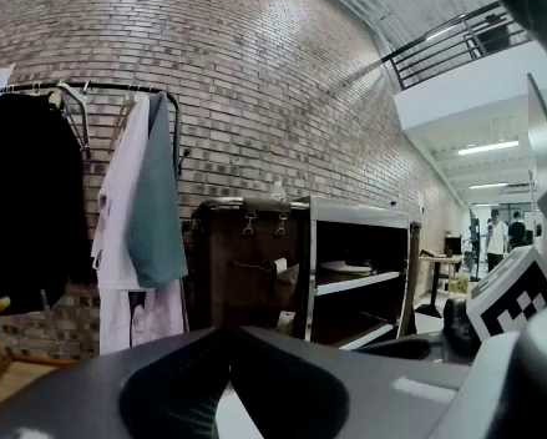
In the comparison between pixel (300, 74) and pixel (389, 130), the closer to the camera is pixel (300, 74).
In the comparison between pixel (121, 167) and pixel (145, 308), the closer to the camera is pixel (121, 167).
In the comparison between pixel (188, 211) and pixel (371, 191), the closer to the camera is pixel (188, 211).
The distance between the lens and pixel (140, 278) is 320 millimetres.
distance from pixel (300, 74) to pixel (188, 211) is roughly 1425 millimetres
